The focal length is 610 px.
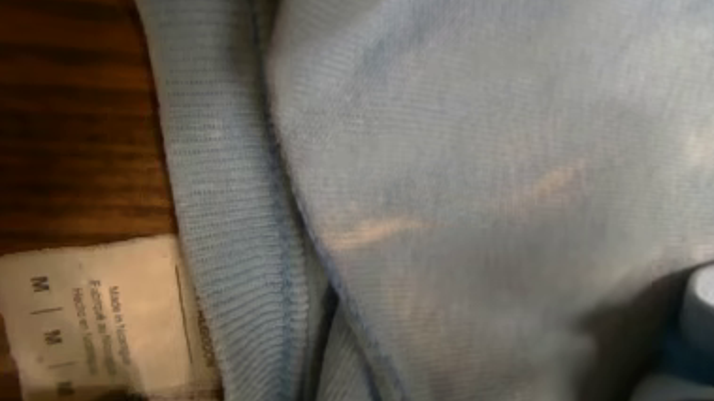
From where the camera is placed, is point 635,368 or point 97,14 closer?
point 97,14

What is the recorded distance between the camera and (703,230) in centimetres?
10.7

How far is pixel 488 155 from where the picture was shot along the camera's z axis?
0.303 ft

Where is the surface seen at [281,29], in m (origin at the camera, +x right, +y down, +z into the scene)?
(-0.009, -0.022, 0.079)

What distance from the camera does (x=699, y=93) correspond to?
99mm

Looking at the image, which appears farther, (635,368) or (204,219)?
(635,368)

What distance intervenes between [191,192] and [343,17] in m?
0.032

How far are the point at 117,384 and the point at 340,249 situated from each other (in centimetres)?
4.1

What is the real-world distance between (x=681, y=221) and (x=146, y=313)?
0.299 feet

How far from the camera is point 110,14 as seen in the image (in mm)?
79

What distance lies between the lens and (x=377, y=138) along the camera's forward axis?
0.087 meters

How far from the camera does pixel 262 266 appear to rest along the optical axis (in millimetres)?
92

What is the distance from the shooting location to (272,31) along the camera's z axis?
83 millimetres

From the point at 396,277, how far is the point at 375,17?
0.039 m

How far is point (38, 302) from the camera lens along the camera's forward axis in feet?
0.297

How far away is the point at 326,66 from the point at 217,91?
0.015m

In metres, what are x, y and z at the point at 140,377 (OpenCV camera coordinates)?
(-0.034, 0.028, 0.099)

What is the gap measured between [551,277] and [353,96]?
47 millimetres

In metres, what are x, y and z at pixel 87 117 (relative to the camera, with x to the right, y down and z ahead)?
(-0.035, -0.011, 0.083)

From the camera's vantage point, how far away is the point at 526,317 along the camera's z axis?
10.3cm
